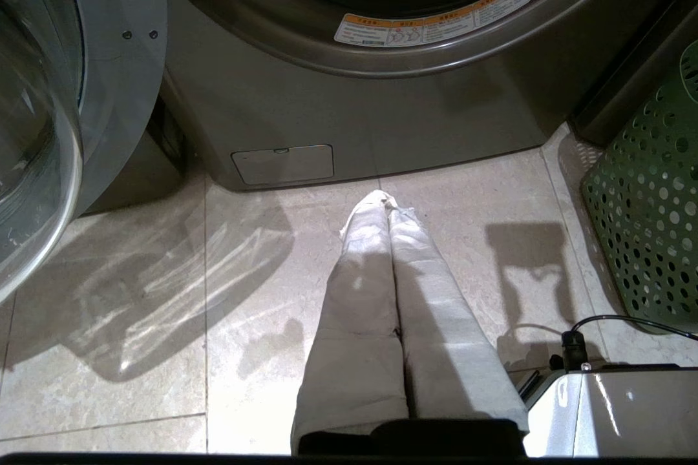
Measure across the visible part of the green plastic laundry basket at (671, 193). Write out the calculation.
Actual size ≈ 34.4 cm
Edge pixels: (671, 72), (671, 325)
Size in pixels = 325 - 72 = 253 px
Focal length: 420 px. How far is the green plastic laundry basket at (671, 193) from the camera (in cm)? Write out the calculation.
Distance = focal length · actual size / size in pixels = 420 · 34.4 / 253 = 57.1 cm
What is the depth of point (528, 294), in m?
0.725
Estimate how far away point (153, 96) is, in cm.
38.0
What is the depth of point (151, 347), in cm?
69.1
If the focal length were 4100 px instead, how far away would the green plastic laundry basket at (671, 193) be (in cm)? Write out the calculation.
Distance = focal length · actual size / size in pixels = 4100 · 34.4 / 253 = 557.5 cm
